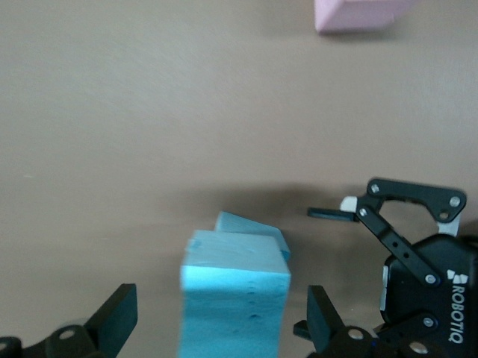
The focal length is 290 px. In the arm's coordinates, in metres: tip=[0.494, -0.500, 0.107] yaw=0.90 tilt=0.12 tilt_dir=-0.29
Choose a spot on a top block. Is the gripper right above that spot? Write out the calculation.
Top block: pixel (235, 294)
Spot straight below the gripper: (223, 291)
Gap right in the image ≈ 0.007 m
Gap up in the image ≈ 0.008 m
Image right, in the arm's axes = (cos(yaw), sin(yaw)) = (cos(0.90), sin(0.90)) = (0.622, 0.783)
Image up, in the arm's axes = (-sin(yaw), cos(yaw)) = (-0.783, 0.622)
Move = gap right * image right + gap up * image up = 0.007 * (0.622, 0.783) + 0.008 * (-0.783, 0.622) = (-0.002, 0.010) m
Target = tip + move = (0.494, -0.500) + (-0.002, 0.010) = (0.492, -0.490) m
Length of the move = sqrt((-0.002)^2 + 0.010^2) = 0.010 m
Lined up (within 0.02 m)? 0.010 < 0.02, so yes
